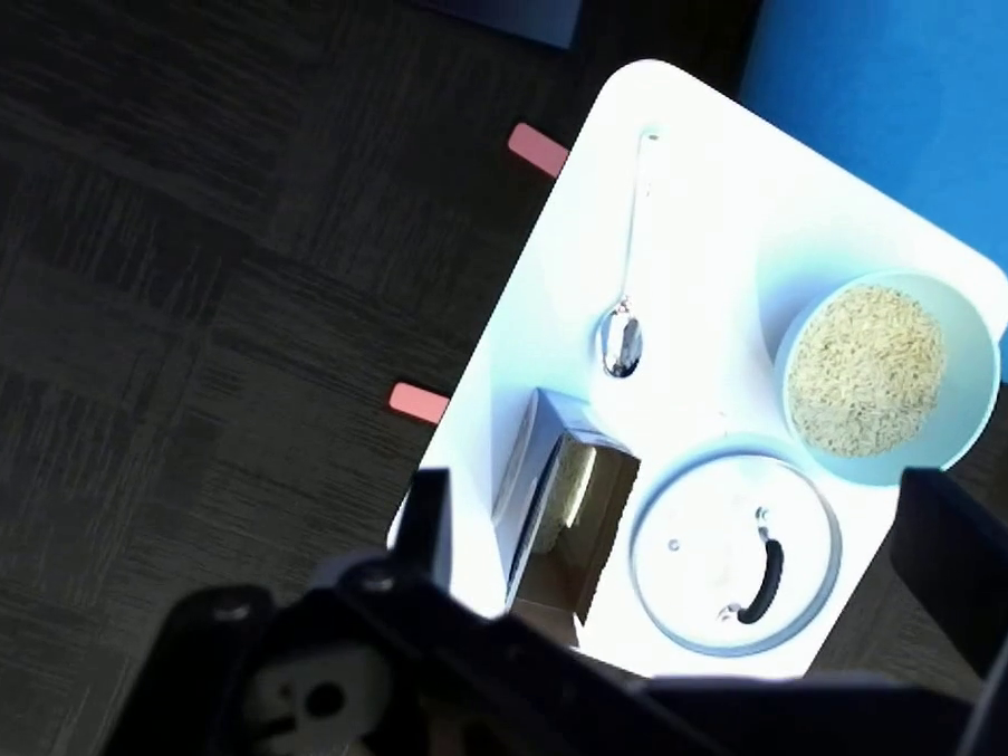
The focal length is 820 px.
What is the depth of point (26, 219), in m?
1.10
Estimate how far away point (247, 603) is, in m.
0.11
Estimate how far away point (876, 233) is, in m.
0.60
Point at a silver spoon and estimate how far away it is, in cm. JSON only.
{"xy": [621, 331], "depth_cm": 59.3}
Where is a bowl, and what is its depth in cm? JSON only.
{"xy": [933, 450], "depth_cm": 56.6}
